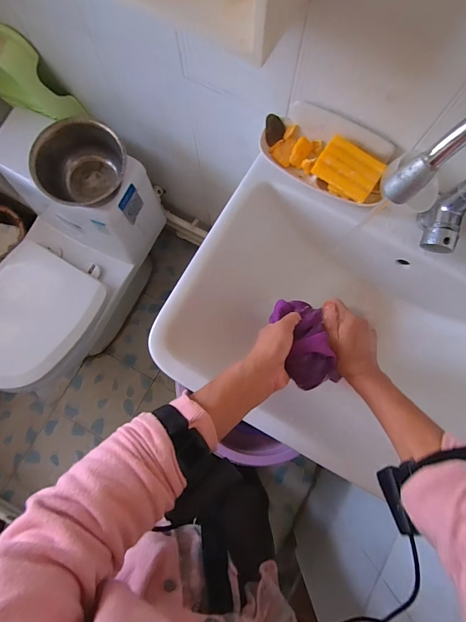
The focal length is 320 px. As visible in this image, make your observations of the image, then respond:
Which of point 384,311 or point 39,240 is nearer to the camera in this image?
point 384,311

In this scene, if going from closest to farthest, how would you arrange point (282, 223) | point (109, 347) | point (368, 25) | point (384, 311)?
1. point (368, 25)
2. point (282, 223)
3. point (384, 311)
4. point (109, 347)

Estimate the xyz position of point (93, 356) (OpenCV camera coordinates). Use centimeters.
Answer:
(-59.3, 19.3, 137.8)

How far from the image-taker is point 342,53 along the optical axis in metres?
0.410

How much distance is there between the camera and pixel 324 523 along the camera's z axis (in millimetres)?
1019

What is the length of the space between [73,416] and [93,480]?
1213 mm

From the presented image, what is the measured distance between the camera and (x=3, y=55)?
0.683 m

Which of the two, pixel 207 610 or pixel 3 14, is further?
pixel 3 14

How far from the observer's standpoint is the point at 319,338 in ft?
1.416

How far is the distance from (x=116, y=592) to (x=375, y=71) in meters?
0.594

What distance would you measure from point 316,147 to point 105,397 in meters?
1.221

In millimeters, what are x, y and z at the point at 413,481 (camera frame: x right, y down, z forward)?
(182, 172, 328)

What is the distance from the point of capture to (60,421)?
1.324 m

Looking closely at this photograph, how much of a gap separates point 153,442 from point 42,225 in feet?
3.259

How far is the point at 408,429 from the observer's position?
0.367m

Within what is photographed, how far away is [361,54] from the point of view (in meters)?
0.400

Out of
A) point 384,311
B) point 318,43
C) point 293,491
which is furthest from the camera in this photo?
point 293,491

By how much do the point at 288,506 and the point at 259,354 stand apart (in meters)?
1.107

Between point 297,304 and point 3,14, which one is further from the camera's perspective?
point 3,14

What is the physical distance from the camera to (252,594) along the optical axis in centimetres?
36.5

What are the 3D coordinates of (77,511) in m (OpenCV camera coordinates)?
(-0.125, 0.160, 0.260)

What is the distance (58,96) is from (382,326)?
0.924 metres

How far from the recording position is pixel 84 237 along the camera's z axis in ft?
3.209
